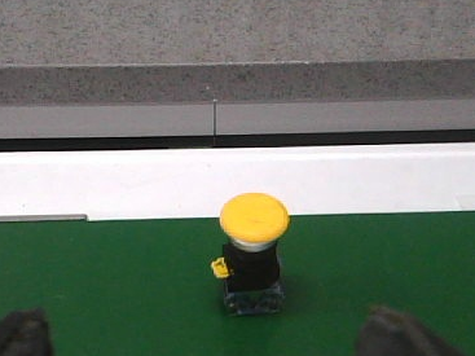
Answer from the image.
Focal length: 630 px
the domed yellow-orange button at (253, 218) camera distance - 0.354 metres
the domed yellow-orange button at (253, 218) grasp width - 0.038 metres
